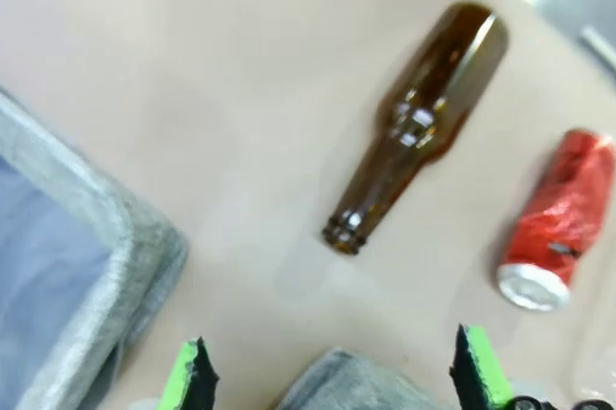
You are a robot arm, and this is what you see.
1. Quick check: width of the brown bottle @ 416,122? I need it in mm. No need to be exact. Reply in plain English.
Something like 45 mm.
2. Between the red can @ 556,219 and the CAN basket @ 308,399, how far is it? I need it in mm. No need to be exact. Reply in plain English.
Around 192 mm, point to point.
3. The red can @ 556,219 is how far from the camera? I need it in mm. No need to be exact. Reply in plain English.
Its depth is about 259 mm.
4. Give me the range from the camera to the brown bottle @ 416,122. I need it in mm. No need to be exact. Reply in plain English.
Depth: 251 mm.
